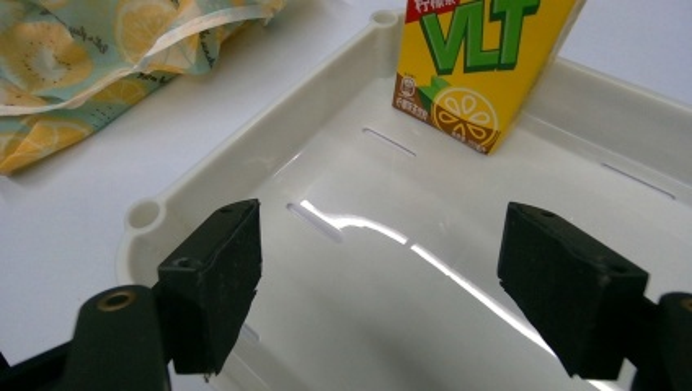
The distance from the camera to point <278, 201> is seven inches.
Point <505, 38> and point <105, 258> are eight inches apart.
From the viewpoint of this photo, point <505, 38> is six inches away.
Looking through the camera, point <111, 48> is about eight inches away.
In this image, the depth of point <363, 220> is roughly seven inches.
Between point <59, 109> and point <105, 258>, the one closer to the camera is point <105, 258>.
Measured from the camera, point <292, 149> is eight inches away.
